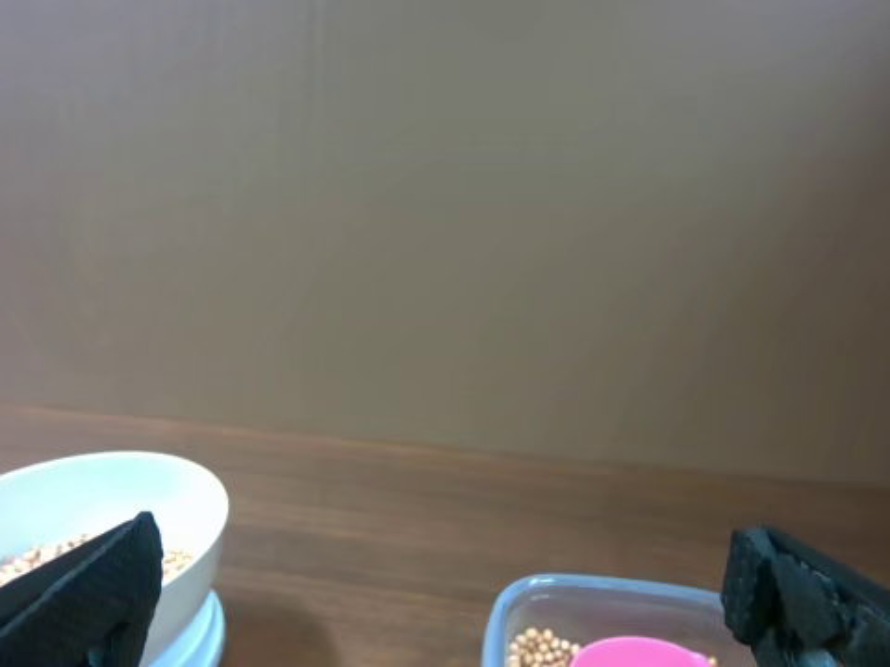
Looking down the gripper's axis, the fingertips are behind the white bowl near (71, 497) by 24 cm.
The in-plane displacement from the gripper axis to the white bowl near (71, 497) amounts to 26 cm to the left and 19 cm down.
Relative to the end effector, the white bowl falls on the left.
